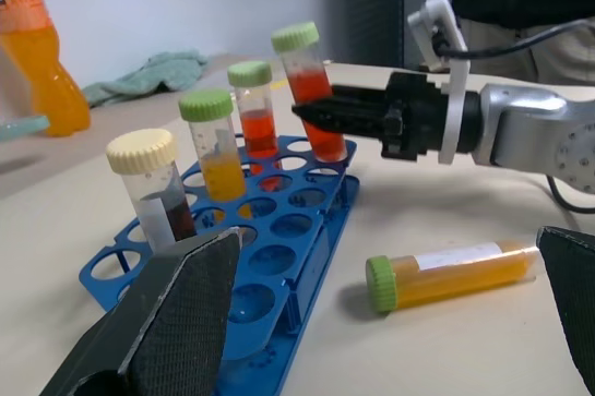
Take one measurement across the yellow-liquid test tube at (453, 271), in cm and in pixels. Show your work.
Actual size ≈ 2.9 cm
Edge pixels: (449, 250), (459, 295)
Size in pixels = √((459 − 449)² + (295 − 250)²) = 46 px
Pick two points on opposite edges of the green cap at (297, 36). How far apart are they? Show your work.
Actual size ≈ 3.2 cm
Edge pixels: (272, 43), (317, 32)
Size in pixels = √((317 − 272)² + (43 − 32)²) = 46 px
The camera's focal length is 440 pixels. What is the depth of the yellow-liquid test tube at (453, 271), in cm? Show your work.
Depth = focal length × actual size / size in pixels = 440 × 2.9 / 46 = 27.7 cm
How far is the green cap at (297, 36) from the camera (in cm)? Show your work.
Depth = focal length × actual size / size in pixels = 440 × 3.2 / 46 = 30.6 cm
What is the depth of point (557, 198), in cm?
35.9
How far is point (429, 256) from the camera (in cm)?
26.5
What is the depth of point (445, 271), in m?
0.261
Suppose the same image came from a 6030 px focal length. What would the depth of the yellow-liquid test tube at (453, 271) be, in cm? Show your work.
Depth = focal length × actual size / size in pixels = 6030 × 2.9 / 46 = 380.2 cm
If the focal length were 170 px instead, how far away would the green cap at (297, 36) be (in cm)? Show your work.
Depth = focal length × actual size / size in pixels = 170 × 3.2 / 46 = 11.8 cm
